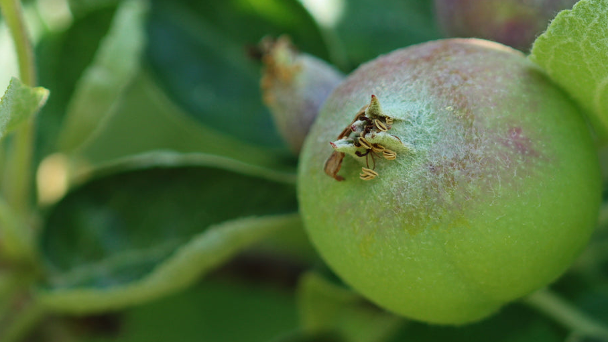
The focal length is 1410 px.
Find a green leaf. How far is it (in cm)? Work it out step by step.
Location: (155, 229)
Endpoints: (49, 266), (289, 183)
Apparent span = sqrt((289 - 49)^2 + (266 - 183)^2) = 254 px
Physical span: about 3.0 cm
Depth = focal length * physical span / apparent span = 1410 * 3.0 / 254 = 16.7 cm
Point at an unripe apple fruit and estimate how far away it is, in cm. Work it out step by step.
Location: (448, 179)
Endpoints: (297, 188), (597, 170)
Apparent span = sqrt((597 - 297)^2 + (188 - 170)^2) = 301 px
Physical span: about 2.8 cm
Depth = focal length * physical span / apparent span = 1410 * 2.8 / 301 = 13.1 cm
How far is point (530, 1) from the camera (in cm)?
14.8
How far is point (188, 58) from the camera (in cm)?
18.5
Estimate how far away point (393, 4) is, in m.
0.188
